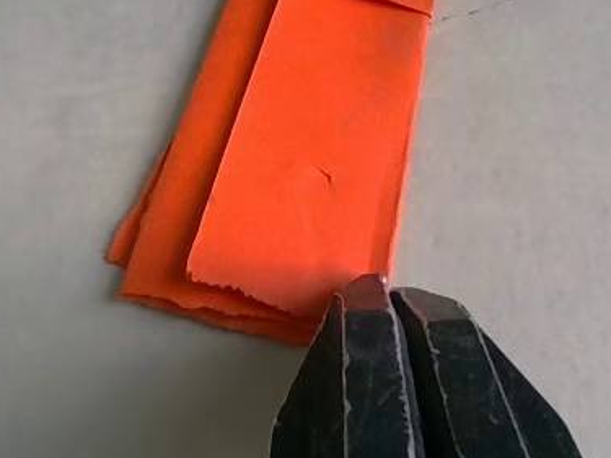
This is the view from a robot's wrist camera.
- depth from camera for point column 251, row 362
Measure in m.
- About 0.104 m
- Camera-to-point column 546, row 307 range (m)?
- About 0.106 m
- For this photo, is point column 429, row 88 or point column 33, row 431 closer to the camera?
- Point column 33, row 431
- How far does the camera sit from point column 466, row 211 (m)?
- About 0.114 m
